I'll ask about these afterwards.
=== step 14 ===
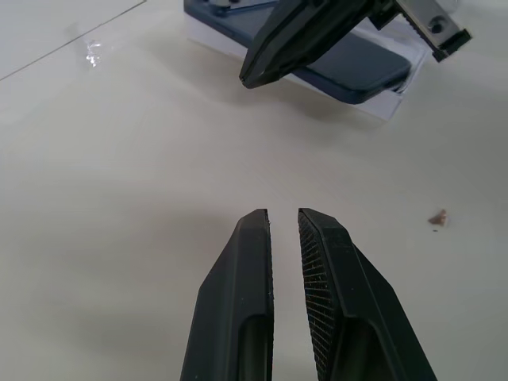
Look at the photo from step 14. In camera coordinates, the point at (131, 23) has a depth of 26.5 centimetres.
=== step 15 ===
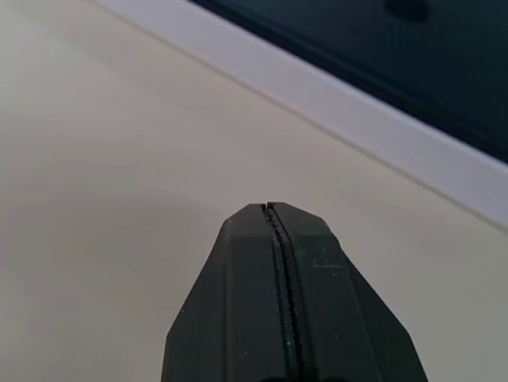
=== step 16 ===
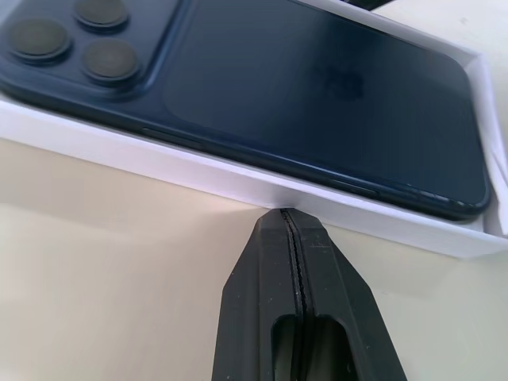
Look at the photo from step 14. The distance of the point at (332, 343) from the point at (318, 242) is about 2.2 centimetres.
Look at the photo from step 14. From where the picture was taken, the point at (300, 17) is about 14.9 centimetres away.
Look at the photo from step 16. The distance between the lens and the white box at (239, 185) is 9.1 centimetres.
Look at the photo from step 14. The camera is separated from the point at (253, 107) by 20.5 centimetres.
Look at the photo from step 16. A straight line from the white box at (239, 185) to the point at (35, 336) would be 6.5 centimetres long.
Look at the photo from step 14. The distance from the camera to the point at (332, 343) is 6.1 centimetres.
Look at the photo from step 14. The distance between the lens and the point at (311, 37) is 15.2 centimetres.
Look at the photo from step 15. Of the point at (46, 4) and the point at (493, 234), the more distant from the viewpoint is the point at (46, 4).
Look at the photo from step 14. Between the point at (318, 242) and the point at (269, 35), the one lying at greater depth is the point at (269, 35).
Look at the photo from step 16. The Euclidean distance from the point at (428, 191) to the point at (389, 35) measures 6.9 centimetres.
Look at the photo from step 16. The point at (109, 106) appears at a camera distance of 8.2 centimetres.
